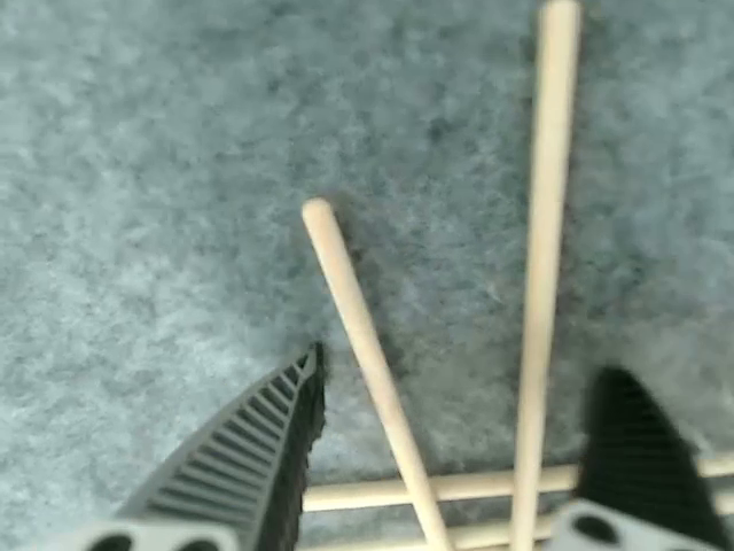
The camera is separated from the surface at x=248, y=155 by 10.0 cm.
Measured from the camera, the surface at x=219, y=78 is 9.4 cm away.
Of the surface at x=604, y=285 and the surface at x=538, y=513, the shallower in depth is the surface at x=604, y=285.
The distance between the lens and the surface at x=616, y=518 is 7.3 cm.
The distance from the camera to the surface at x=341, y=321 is 11.5 cm.
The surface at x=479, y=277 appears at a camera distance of 11.1 cm.
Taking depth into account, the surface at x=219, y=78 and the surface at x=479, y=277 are 6.5 cm apart.
